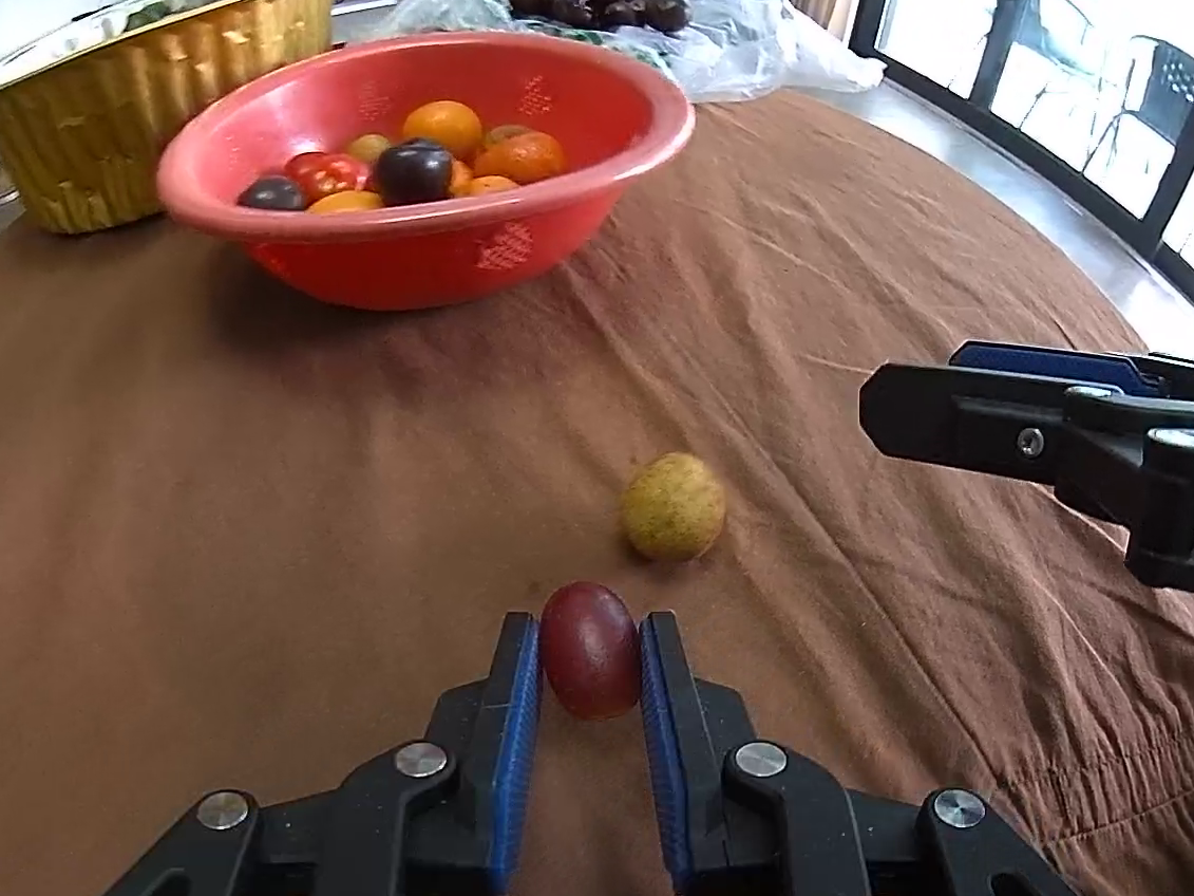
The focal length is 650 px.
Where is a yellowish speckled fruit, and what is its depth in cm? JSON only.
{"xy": [675, 500], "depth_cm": 14.5}
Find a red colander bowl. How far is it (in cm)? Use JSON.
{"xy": [617, 113], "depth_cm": 23.9}
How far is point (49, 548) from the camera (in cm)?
14.4
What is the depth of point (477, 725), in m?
0.087
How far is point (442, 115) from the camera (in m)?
0.252
